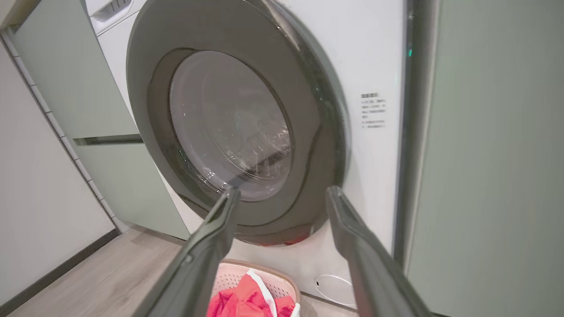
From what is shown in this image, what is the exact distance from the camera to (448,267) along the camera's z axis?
0.374 metres

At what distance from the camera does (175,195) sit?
64.8 cm

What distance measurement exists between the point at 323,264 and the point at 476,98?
41.3cm

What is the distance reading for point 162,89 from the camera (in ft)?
1.437

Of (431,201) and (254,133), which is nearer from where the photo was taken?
(431,201)

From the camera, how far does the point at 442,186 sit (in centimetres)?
31.4

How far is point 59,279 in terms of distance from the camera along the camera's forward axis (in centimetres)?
87.2

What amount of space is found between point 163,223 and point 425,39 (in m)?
0.923

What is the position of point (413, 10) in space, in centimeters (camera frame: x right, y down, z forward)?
(14.7, -18.8, 23.4)

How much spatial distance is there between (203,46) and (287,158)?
230 mm

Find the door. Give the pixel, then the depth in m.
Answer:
(317,132), 0.310 m

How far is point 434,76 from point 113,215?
136.3cm

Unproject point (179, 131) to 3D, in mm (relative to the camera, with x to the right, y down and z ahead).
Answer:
(-248, -107, 510)

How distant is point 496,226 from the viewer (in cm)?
30.7

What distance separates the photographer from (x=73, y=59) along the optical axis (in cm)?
58.2

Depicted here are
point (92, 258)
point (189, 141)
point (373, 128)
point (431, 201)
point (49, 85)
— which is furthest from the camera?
point (92, 258)

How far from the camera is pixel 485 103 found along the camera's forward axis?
0.247 meters

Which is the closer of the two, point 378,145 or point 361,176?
point 378,145
